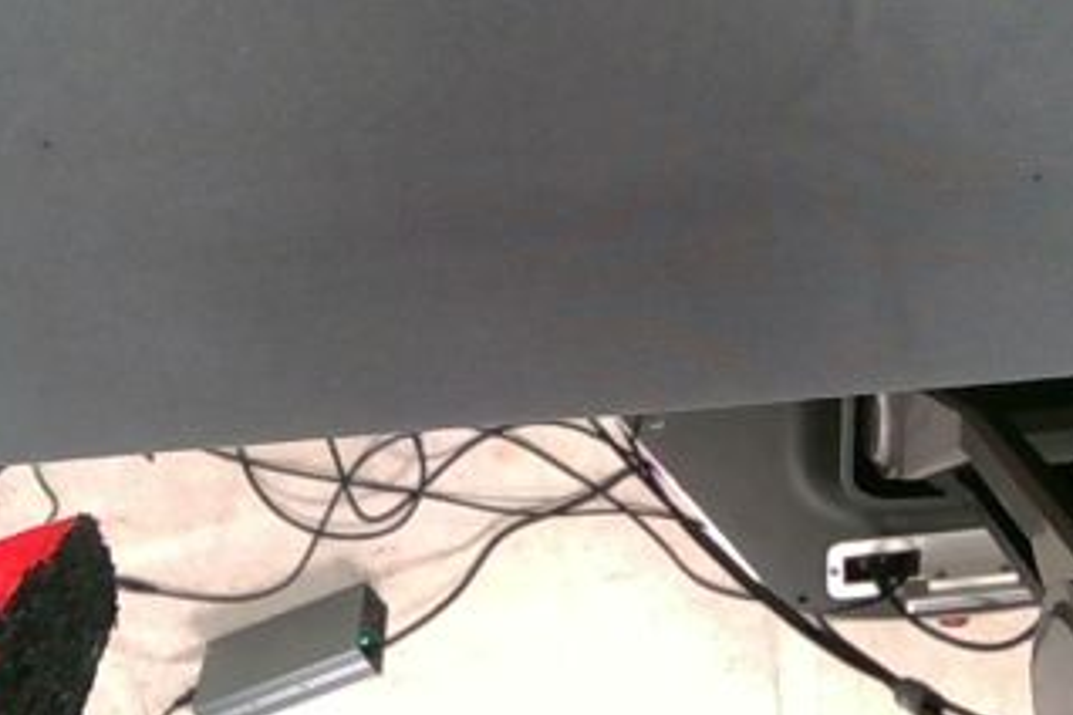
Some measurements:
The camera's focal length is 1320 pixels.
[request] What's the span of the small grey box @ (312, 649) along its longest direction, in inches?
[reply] It measures roughly 8.5 in.
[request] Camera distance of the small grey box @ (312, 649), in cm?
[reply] It's roughly 137.0 cm from the lens.
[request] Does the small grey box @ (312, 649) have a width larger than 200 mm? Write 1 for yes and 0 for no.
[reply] 0
